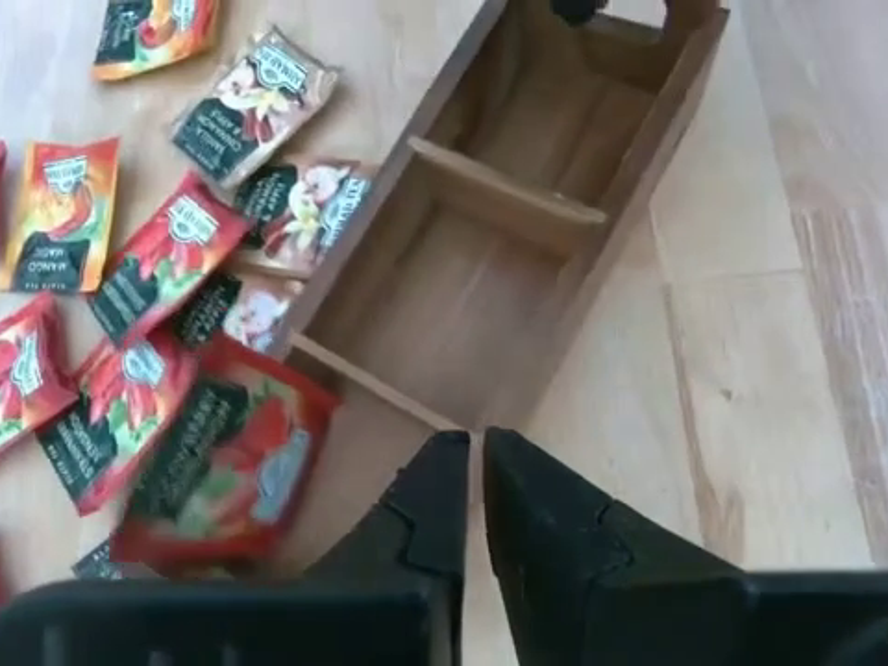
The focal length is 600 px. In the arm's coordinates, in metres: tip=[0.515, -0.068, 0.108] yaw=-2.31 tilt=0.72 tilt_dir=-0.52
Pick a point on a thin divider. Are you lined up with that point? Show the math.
Thin divider: at (542, 219)
Where the gripper would land, going straight down: (500, 496)
Offset right in the image ~ 0.021 m
Offset up in the image ~ 0.087 m
Image right, in the arm's axes = (cos(yaw), sin(yaw)) = (cos(-2.31), sin(-2.31)) = (-0.674, -0.739)
Image up, in the arm's axes = (-sin(yaw), cos(yaw)) = (0.739, -0.674)
Move = offset right * image right + offset up * image up = 0.021 * (-0.674, -0.739) + 0.087 * (0.739, -0.674) = (0.050, -0.074) m
Goal = tip + move = (0.515, -0.068) + (0.050, -0.074) = (0.565, -0.142) m
Length of the move = sqrt(0.050**2 + (-0.074)**2) = 0.089 m
Lined up (within 0.02 m)? 0.089 >= 0.02, so no
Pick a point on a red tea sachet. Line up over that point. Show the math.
Red tea sachet: at (189, 234)
Where the gripper would land, going straight down: (500, 496)
Offset right in the image ~ -0.129 m
Offset up in the image ~ 0.114 m
Image right, in the arm's axes = (cos(yaw), sin(yaw)) = (cos(-2.31), sin(-2.31)) = (-0.674, -0.739)
Image up, in the arm's axes = (-sin(yaw), cos(yaw)) = (0.739, -0.674)
Move = offset right * image right + offset up * image up = -0.129 * (-0.674, -0.739) + 0.114 * (0.739, -0.674) = (0.171, 0.018) m
Goal = tip + move = (0.515, -0.068) + (0.171, 0.018) = (0.686, -0.050) m
Length of the move = sqrt(0.171**2 + 0.018**2) = 0.172 m
Lined up to begin with (within 0.02 m)? 0.172 >= 0.02, so no
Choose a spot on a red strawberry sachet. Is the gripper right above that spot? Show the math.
Red strawberry sachet: at (98, 441)
Where the gripper would land, going straight down: (500, 496)
Offset right in the image ~ -0.162 m
Offset up in the image ~ 0.025 m
Image right, in the arm's axes = (cos(yaw), sin(yaw)) = (cos(-2.31), sin(-2.31)) = (-0.674, -0.739)
Image up, in the arm's axes = (-sin(yaw), cos(yaw)) = (0.739, -0.674)
Move = offset right * image right + offset up * image up = -0.162 * (-0.674, -0.739) + 0.025 * (0.739, -0.674) = (0.128, 0.103) m
Goal = tip + move = (0.515, -0.068) + (0.128, 0.103) = (0.643, 0.035) m
Length of the move = sqrt(0.128**2 + 0.103**2) = 0.164 m
Lined up (within 0.02 m)? 0.164 >= 0.02, so no
